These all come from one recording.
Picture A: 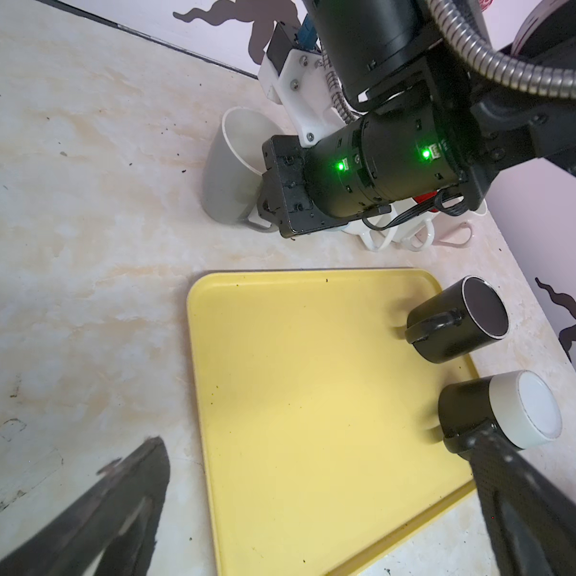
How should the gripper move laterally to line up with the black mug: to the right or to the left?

Right.

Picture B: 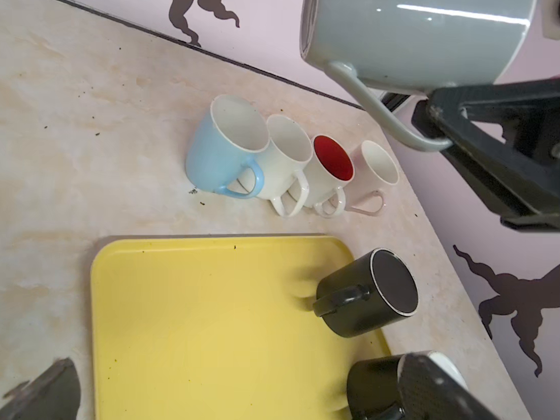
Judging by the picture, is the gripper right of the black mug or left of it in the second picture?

Left.

